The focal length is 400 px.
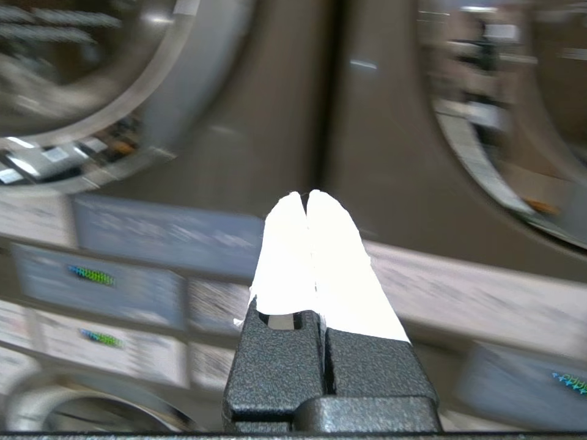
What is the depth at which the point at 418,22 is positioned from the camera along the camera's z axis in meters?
0.378

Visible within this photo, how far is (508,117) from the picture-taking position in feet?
1.273

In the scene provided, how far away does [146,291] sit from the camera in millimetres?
604

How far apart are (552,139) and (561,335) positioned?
0.768ft

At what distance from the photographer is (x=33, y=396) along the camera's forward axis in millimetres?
791

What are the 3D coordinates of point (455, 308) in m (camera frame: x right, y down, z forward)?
(0.196, 0.108, 0.490)

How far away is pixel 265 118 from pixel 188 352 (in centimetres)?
41.1

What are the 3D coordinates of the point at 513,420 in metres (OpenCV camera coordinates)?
(0.289, 0.264, 0.533)

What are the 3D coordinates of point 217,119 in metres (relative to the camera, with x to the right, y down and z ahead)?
(-0.093, -0.122, 0.476)

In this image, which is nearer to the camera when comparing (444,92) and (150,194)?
(444,92)

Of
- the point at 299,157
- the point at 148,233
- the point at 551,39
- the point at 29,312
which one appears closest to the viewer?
the point at 551,39

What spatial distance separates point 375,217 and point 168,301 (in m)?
0.347

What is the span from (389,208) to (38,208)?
1.655 ft

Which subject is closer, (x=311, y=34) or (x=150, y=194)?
(x=311, y=34)

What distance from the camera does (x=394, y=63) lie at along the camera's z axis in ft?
1.318

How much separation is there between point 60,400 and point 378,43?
34.34 inches

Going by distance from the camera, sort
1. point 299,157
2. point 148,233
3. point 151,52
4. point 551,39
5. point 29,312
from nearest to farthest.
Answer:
point 551,39, point 151,52, point 299,157, point 148,233, point 29,312

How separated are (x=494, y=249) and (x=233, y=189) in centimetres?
31.5

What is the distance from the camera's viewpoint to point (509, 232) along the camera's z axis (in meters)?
0.437

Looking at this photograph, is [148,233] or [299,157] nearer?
[299,157]

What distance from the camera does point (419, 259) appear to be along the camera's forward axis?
0.477 meters

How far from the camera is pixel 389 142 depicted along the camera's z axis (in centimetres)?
43.3

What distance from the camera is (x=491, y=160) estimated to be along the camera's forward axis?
40.8cm
